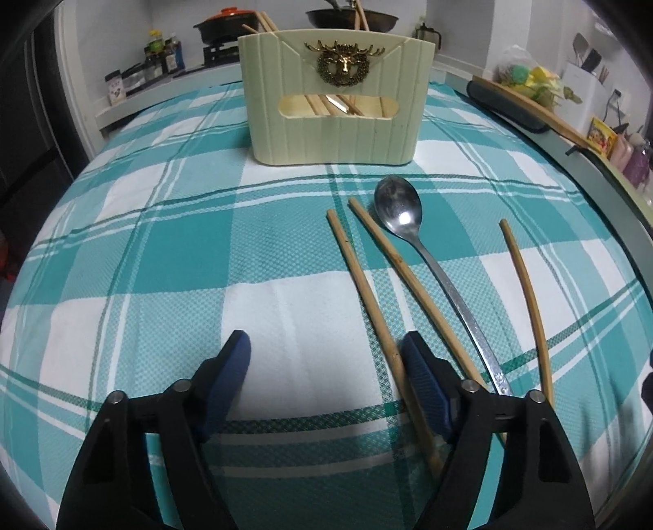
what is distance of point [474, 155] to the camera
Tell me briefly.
In camera coordinates, point [474, 155] has a depth of 24.5 cm.

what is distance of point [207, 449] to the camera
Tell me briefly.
In camera coordinates, point [207, 449] has a depth of 8.4 cm.

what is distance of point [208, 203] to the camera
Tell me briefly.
In camera coordinates, point [208, 203] has a depth of 18.2 cm.

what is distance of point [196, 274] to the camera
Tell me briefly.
In camera coordinates, point [196, 274] has a depth of 14.2 cm.

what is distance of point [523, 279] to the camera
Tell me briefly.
In camera coordinates, point [523, 279] has a depth of 13.9 cm.

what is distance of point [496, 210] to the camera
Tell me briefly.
In camera coordinates, point [496, 210] has a depth of 18.4 cm.

